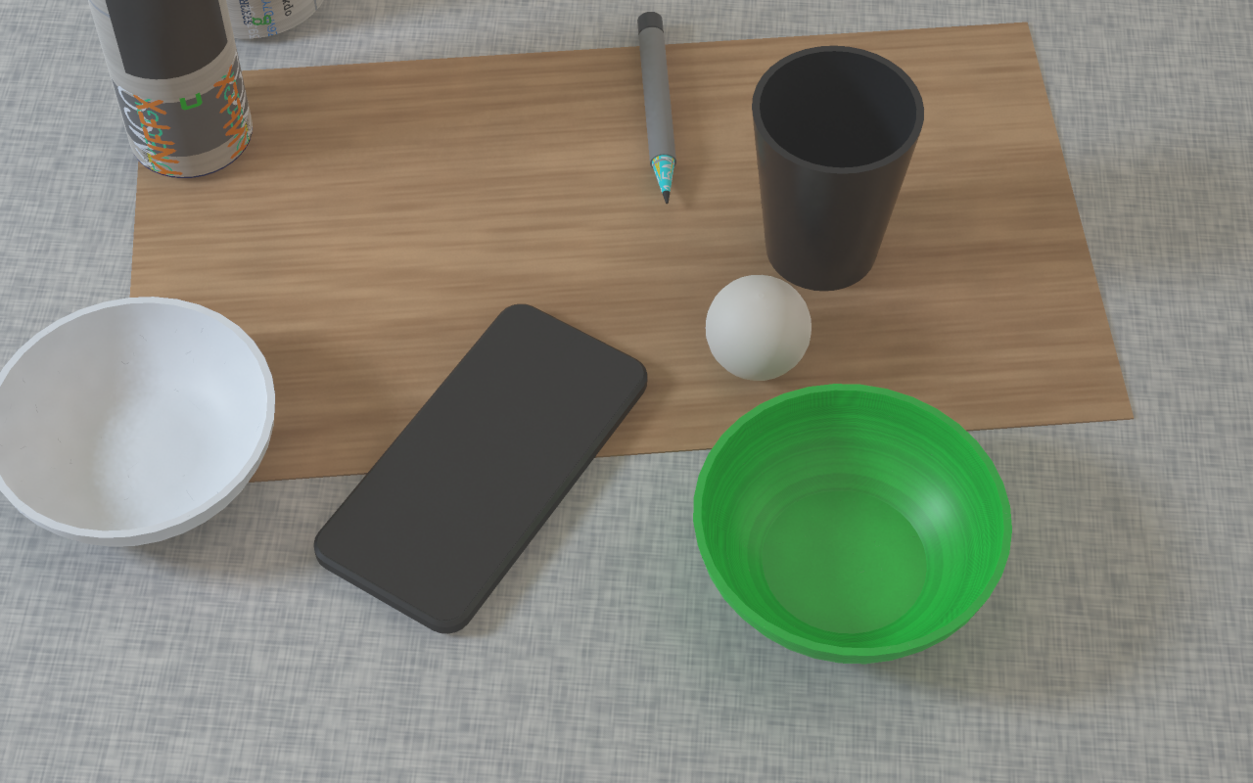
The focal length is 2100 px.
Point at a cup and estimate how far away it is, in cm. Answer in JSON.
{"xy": [831, 129], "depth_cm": 85.8}
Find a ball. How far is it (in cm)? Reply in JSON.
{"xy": [758, 327], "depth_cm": 81.0}
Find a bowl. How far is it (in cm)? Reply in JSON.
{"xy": [852, 523], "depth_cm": 80.0}
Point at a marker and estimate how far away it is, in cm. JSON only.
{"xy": [657, 99], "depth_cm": 91.3}
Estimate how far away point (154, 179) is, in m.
0.90
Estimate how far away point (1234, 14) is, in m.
0.96
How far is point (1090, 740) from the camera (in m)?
0.75
